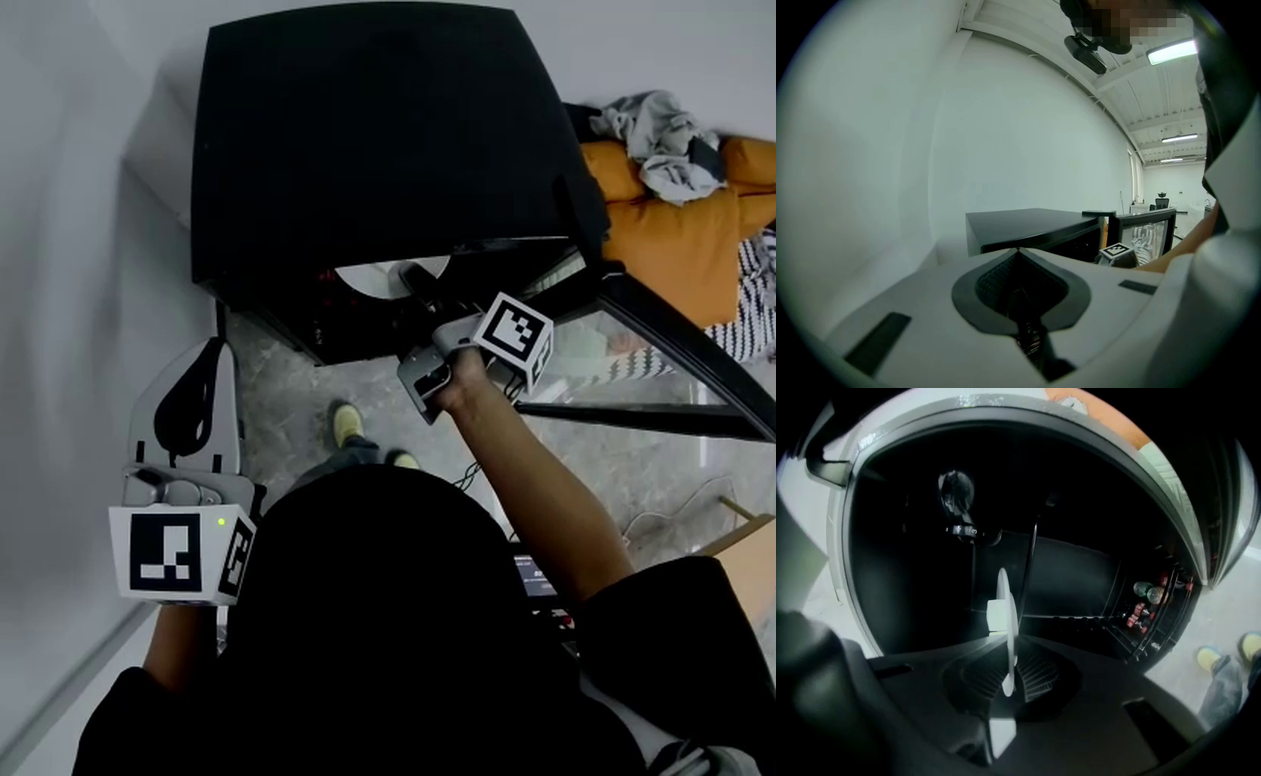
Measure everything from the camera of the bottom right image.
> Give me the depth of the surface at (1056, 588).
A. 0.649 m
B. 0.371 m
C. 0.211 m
B. 0.371 m
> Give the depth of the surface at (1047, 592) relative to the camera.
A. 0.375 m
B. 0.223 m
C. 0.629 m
A. 0.375 m
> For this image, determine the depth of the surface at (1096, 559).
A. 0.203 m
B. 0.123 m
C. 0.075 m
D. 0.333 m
D. 0.333 m
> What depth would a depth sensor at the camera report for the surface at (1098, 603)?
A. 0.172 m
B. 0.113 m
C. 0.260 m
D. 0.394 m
D. 0.394 m
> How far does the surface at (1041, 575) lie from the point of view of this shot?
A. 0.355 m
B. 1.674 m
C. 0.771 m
A. 0.355 m
